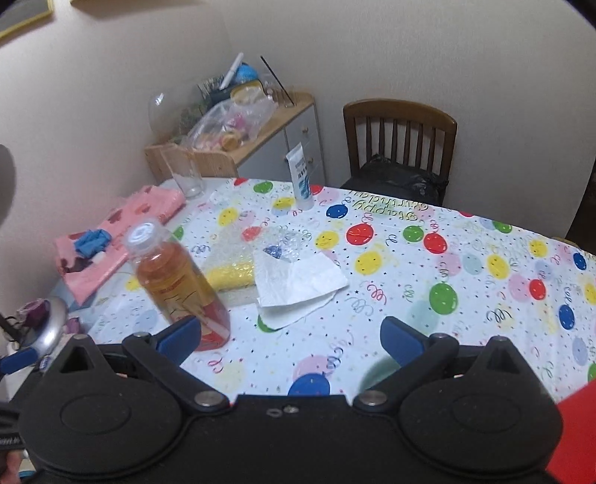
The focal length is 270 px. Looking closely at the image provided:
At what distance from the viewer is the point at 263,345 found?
339mm

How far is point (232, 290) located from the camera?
1.347 ft

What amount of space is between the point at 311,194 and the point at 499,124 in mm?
853

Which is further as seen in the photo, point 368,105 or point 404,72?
point 368,105

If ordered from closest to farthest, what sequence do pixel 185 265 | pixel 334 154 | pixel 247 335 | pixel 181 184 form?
1. pixel 185 265
2. pixel 247 335
3. pixel 181 184
4. pixel 334 154

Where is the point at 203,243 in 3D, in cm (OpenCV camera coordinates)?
(-16.8, -2.0, 50.6)

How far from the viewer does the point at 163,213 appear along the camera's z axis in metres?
0.57

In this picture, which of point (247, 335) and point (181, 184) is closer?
point (247, 335)

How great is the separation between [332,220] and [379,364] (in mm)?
268

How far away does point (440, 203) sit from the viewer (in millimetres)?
959

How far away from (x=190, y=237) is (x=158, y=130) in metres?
0.43

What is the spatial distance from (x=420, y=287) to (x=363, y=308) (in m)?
0.09

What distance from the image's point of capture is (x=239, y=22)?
85.5 cm

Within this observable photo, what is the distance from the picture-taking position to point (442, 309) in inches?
12.74

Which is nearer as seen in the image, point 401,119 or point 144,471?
point 144,471

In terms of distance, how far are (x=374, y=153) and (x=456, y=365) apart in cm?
115.0

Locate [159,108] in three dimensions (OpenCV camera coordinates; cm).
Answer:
(-38.7, -42.7, 66.3)

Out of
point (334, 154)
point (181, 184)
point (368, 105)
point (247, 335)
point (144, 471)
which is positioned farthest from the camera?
point (334, 154)

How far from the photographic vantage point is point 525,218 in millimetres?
927

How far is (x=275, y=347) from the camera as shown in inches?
13.17

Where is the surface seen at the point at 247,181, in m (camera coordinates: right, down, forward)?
(-0.105, -0.172, 0.636)

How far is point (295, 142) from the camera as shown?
94.5cm

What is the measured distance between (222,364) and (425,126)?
1.02 meters
